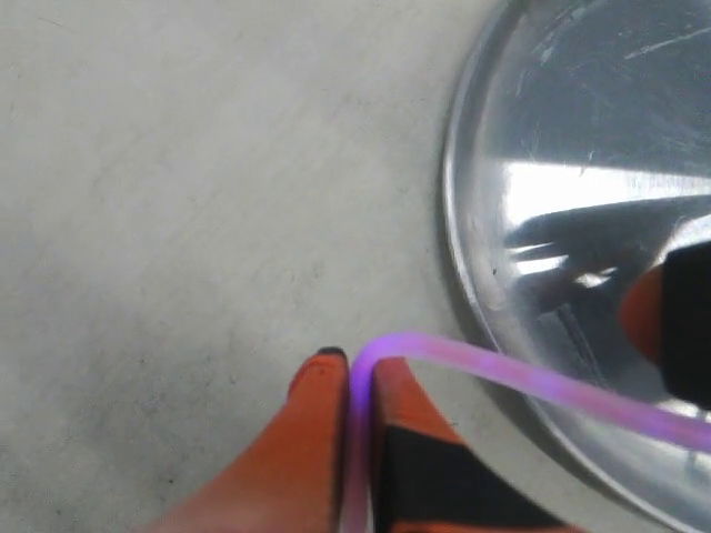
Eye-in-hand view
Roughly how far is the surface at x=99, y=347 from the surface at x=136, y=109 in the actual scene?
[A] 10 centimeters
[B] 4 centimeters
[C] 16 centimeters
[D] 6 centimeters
A
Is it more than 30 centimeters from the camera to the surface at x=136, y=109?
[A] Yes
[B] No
B
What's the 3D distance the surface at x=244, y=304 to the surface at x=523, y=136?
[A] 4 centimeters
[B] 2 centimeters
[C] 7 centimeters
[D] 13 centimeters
D
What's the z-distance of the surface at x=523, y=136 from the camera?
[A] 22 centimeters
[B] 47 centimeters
A
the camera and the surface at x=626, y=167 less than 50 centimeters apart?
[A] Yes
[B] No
A
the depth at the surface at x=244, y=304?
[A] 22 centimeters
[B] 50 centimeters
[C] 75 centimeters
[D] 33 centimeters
A
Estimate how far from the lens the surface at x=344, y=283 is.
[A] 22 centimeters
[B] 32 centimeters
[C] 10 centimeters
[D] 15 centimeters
A
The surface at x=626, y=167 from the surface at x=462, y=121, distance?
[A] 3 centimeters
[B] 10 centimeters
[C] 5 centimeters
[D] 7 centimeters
D
